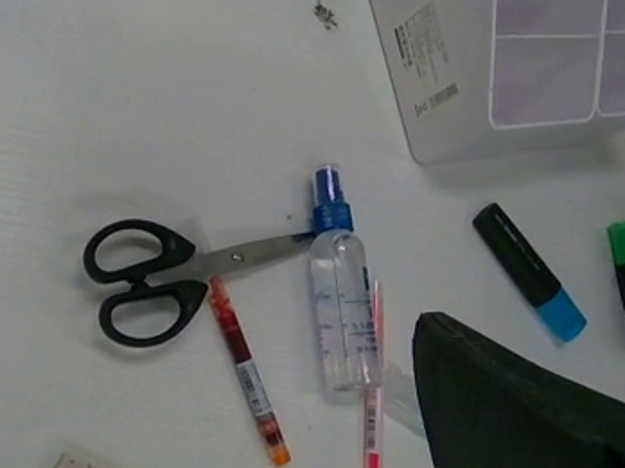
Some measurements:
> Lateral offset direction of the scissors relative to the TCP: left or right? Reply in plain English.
My answer: left.
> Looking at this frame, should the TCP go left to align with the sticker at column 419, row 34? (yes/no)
No.
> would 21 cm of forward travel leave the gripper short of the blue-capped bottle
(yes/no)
No.
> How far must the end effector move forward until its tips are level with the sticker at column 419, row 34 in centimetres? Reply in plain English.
The sticker at column 419, row 34: 30.0 cm.
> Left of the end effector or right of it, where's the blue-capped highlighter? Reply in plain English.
Easy: right.
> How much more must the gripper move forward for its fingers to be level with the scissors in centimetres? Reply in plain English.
Something like 14.1 cm.
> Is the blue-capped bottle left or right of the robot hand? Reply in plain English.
That's right.
